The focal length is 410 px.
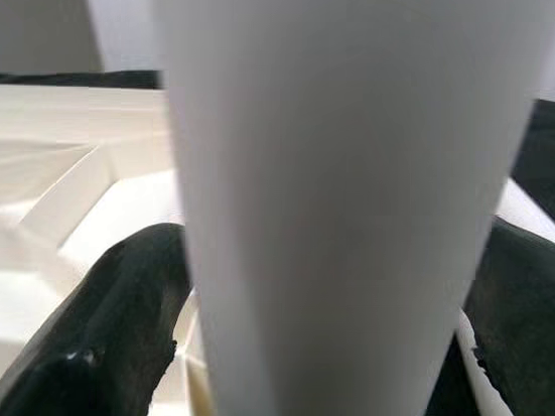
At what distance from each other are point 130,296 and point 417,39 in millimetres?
56

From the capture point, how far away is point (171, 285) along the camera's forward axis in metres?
0.075

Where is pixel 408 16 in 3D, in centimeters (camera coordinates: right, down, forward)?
(1.4, -2.0, 4.1)

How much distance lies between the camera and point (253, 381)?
70mm

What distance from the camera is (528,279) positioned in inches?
2.68

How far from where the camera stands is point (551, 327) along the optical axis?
0.204 ft

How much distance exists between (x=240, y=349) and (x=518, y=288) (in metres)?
0.049

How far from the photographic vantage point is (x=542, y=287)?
0.216ft

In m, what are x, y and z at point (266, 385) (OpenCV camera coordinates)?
(-0.002, 0.030, 0.068)

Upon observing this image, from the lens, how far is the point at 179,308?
3.05 inches

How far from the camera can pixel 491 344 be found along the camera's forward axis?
0.242 feet

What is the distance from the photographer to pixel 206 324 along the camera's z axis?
7.8 centimetres

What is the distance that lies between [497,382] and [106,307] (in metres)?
0.069

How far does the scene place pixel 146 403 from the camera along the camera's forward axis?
0.222 feet

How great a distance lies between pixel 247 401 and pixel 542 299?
52 mm

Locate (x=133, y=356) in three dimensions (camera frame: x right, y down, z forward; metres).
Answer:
(-0.022, 0.023, 0.063)
